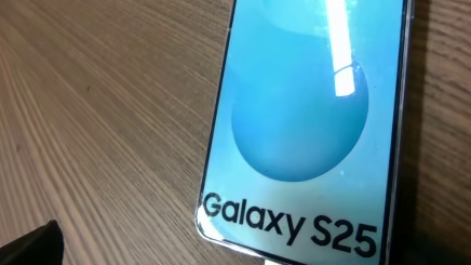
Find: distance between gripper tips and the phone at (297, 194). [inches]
I estimate 1.1 inches.

